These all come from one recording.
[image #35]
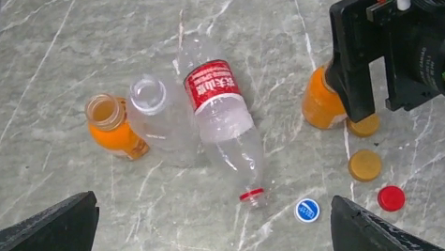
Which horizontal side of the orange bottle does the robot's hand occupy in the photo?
Right.
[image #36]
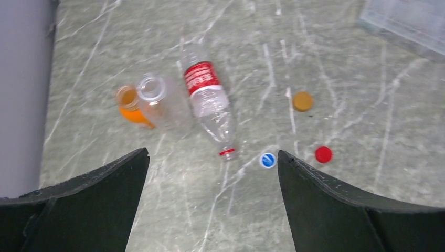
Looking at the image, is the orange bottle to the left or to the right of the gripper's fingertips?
Left.
